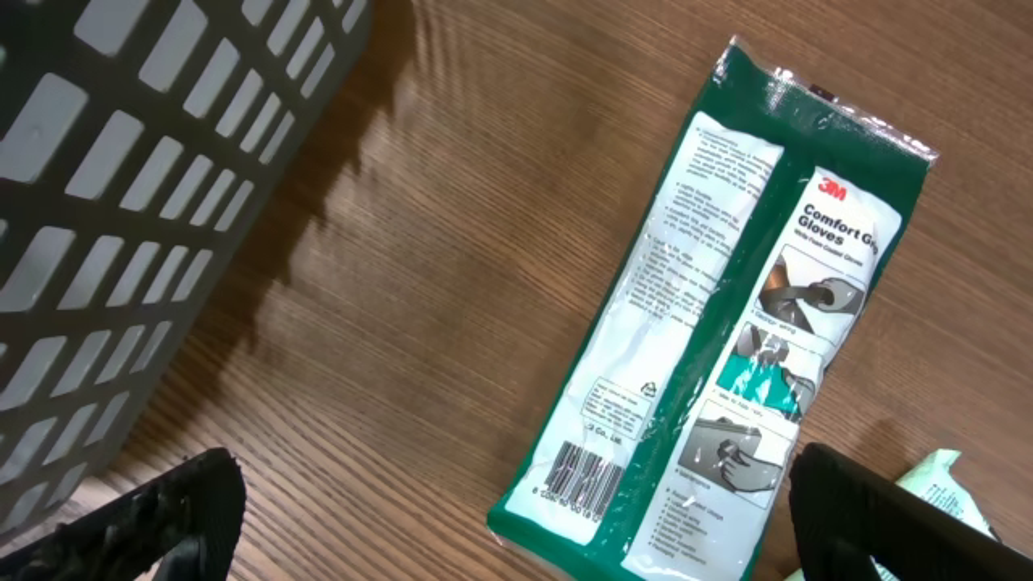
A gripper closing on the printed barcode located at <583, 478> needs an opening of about 3.5 cm.
